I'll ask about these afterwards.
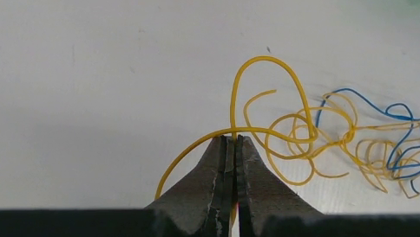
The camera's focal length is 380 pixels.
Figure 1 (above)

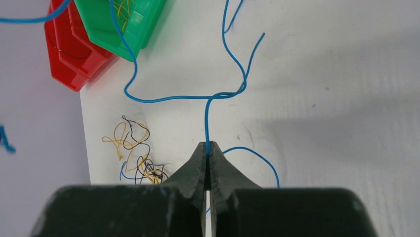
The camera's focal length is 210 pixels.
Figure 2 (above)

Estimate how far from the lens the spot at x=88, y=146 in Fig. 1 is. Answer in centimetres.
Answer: 35.9
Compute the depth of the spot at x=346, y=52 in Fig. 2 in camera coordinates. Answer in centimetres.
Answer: 15.9
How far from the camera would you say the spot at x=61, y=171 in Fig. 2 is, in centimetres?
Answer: 66.1
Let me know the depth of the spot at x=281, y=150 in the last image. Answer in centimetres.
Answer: 20.2
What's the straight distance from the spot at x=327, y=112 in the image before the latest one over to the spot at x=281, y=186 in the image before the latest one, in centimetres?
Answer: 27.6
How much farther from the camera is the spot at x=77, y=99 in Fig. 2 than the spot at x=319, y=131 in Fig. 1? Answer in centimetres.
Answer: 35.7
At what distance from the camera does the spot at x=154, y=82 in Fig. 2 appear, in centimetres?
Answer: 34.6
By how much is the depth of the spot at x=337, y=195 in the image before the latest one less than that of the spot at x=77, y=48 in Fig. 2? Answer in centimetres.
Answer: 12.6
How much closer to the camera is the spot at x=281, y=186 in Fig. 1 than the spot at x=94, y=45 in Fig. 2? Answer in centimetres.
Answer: 29.9
